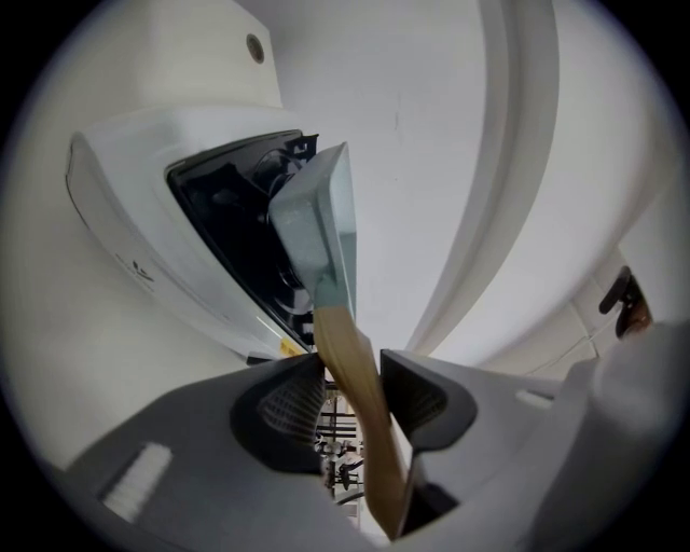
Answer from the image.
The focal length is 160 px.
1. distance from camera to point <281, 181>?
132 mm
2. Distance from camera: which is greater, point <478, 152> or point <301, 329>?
point <478, 152>
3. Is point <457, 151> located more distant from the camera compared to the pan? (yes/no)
yes
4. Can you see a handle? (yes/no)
yes
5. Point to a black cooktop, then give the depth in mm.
<233, 225>, 77 mm
